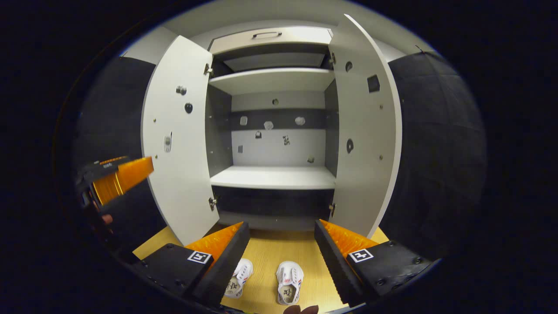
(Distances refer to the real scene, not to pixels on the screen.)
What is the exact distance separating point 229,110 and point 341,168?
60.5 cm

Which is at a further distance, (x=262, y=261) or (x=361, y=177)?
(x=262, y=261)

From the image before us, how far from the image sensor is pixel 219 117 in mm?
540

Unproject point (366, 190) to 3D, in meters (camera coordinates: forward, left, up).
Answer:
(0.226, -0.169, -0.066)

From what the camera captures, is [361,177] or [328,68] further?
[328,68]

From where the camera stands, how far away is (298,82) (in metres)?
0.47

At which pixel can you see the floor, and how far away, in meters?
(270,248), 0.467 meters

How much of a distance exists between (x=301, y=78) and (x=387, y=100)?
384 mm

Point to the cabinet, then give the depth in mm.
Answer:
(274,78), 436 mm

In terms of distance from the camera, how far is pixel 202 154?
41.7 centimetres

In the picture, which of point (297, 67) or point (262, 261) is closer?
point (262, 261)

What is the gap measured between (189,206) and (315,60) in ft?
2.74

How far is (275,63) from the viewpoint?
0.54 meters

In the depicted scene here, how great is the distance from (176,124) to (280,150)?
51.4 centimetres

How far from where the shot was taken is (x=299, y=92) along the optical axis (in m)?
0.63

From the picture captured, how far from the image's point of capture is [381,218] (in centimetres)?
16.9

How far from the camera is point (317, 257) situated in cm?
39.8

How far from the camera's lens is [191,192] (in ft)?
1.15

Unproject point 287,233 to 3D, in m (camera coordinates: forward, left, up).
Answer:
(0.569, -0.039, -0.385)
